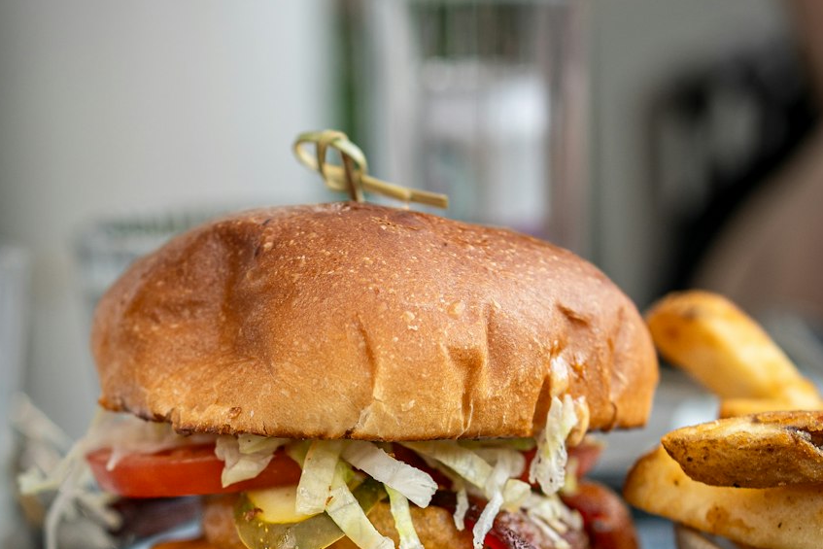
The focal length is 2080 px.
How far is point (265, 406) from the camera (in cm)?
42.1
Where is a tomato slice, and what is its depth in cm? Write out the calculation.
Position in the image: (181, 472)
Edge pixels: (93, 472), (299, 472)
Span in pixels = 299 - 93 = 206 px
Actual span ~ 4.5 cm
Depth = focal length * actual span / span in pixels = 2080 * 4.5 / 206 = 45.4 cm
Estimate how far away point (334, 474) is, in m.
0.437
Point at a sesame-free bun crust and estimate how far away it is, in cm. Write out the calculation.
Position in the image: (364, 330)
Edge pixels: (96, 323), (649, 339)
Span in pixels = sqrt((649 - 96)**2 + (339 - 323)**2) = 553 px
Actual span ~ 11.4 cm
Depth = focal length * actual span / span in pixels = 2080 * 11.4 / 553 = 42.9 cm
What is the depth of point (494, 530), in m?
0.443
